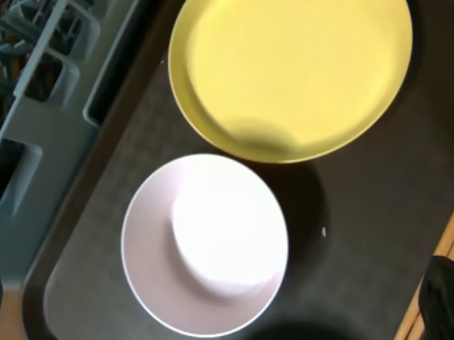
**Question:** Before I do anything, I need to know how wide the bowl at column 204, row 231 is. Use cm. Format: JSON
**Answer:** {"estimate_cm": 12}

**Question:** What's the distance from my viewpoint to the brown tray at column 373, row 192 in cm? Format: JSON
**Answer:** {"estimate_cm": 30}

